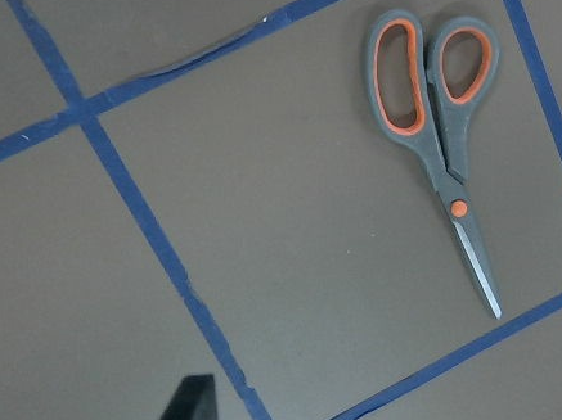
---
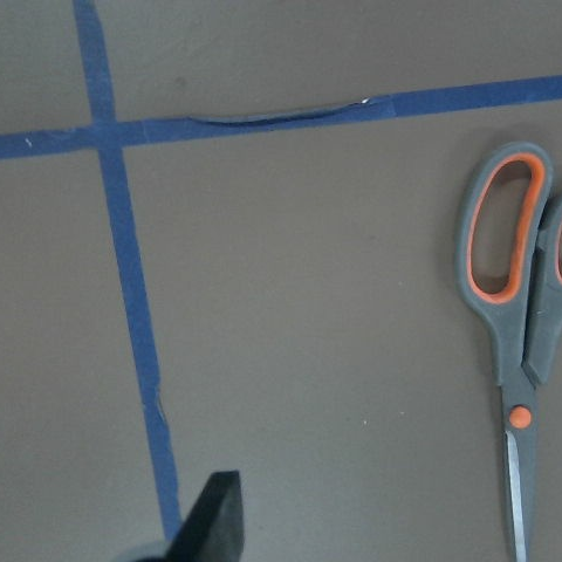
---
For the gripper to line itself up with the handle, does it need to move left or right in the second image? Right.
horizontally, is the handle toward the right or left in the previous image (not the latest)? Right.
